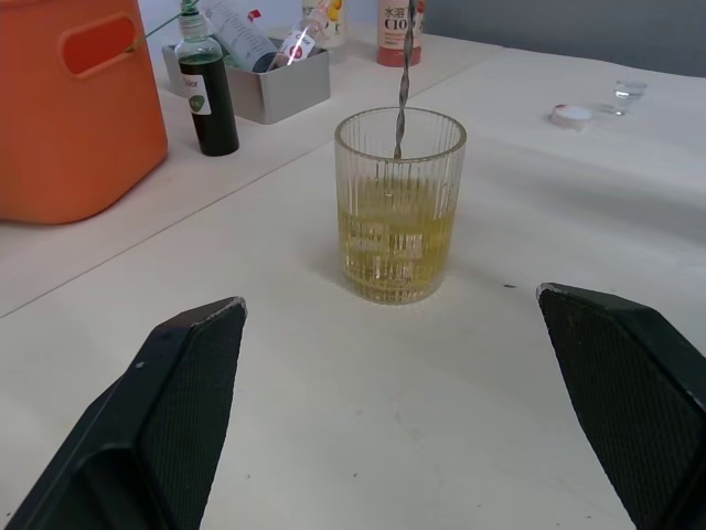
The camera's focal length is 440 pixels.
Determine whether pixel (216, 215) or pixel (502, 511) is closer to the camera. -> Pixel (502, 511)
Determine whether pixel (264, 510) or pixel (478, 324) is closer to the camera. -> Pixel (264, 510)
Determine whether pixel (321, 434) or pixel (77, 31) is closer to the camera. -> Pixel (321, 434)
